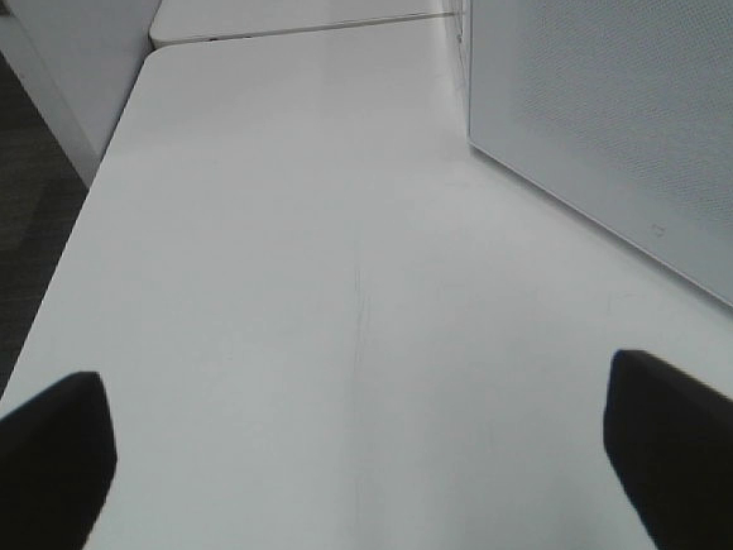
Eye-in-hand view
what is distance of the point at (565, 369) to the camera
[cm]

It's about 40.6 cm away.

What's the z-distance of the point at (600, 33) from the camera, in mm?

The camera is 361 mm from the point at (600, 33).

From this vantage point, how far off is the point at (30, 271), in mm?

Approximately 1554 mm.

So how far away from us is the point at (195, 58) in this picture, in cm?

Somewhere near 70.2 cm.

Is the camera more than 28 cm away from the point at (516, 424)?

Yes.

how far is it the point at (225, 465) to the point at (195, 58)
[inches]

That's roughly 19.2 in.

